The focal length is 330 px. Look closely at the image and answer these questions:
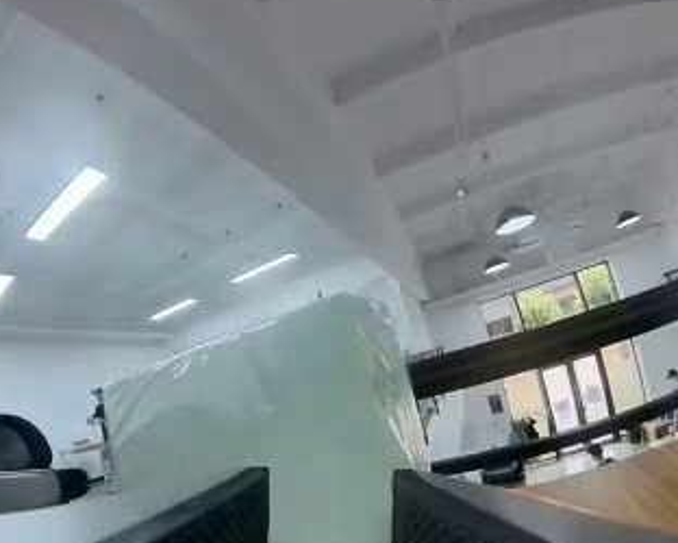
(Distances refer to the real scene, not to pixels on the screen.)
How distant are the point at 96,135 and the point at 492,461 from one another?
3.97m

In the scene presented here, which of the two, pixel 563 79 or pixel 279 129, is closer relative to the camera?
pixel 279 129

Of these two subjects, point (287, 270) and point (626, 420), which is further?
point (287, 270)

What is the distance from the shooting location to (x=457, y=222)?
6823mm

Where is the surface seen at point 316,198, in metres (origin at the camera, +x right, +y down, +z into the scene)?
(-0.161, -0.522, 2.338)

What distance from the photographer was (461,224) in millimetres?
6961

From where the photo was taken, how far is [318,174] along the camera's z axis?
217.0cm

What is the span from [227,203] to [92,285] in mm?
3441

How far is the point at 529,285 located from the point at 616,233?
2.31 m

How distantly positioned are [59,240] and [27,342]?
2.41 m

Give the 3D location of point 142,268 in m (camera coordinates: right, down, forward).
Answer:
(-3.724, -0.128, 5.689)

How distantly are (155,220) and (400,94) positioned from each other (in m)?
3.78

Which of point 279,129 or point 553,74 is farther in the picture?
point 553,74

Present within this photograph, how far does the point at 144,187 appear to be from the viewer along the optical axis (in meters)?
3.82

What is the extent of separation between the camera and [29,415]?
402.4cm

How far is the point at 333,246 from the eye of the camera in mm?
6121

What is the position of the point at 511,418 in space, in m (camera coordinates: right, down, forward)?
(4.250, 3.474, 7.008)

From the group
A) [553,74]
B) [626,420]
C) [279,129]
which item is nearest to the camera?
[626,420]

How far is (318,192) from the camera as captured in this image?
227.6 centimetres

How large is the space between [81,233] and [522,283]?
28.455 feet

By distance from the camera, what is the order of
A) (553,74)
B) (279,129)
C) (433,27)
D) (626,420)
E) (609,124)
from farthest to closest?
1. (609,124)
2. (553,74)
3. (433,27)
4. (279,129)
5. (626,420)

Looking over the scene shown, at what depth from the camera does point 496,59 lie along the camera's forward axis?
333.1cm

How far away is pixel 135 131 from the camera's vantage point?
297.1 cm
